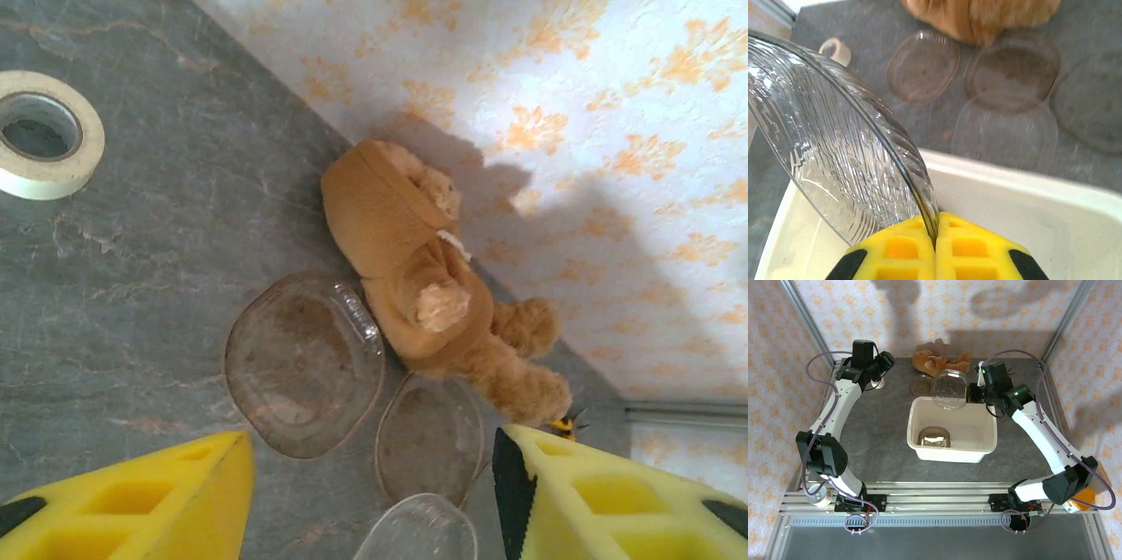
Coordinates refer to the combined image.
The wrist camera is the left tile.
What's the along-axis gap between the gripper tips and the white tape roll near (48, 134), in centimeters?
Approx. 23.0 cm
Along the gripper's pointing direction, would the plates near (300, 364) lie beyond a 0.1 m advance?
Yes
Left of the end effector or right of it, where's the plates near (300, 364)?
Left
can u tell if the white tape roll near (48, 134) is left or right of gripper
Left
